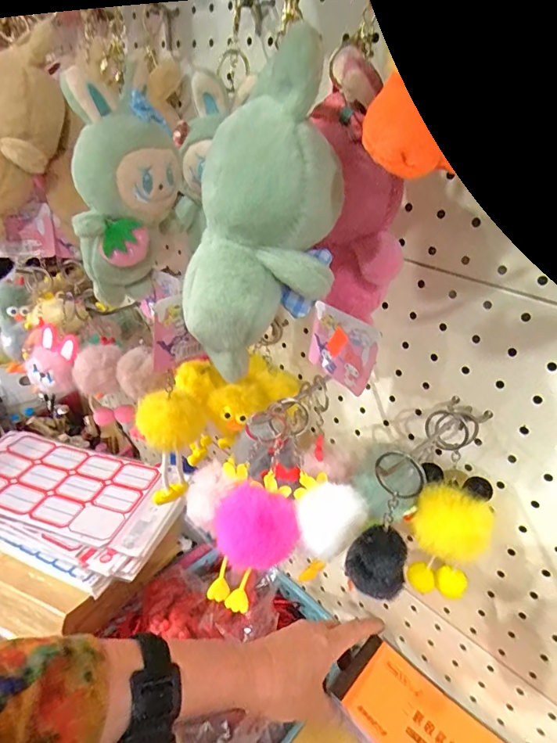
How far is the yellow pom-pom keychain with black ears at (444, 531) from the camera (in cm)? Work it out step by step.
Edges: (440, 468), (441, 594)
Physical size ≈ 9.7 cm
Size in pixels = √((441 - 440)² + (594 - 468)²) = 126 px
Focal length ≈ 460 px
Depth = focal length × physical size / size in pixels = 460 × 9.7 / 126 = 35.4 cm
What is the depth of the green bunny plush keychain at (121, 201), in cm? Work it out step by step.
Edges: (127, 70), (147, 297)
Physical size ≈ 16.5 cm
Size in pixels = √((147 - 127)² + (297 - 70)²) = 228 px
Depth = focal length × physical size / size in pixels = 460 × 16.5 / 228 = 33.3 cm
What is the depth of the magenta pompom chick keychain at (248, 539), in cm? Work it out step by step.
Edges: (246, 480), (246, 612)
Physical size ≈ 9.3 cm
Size in pixels = 612 - 480 = 132 px
Depth = focal length × physical size / size in pixels = 460 × 9.3 / 132 = 32.4 cm
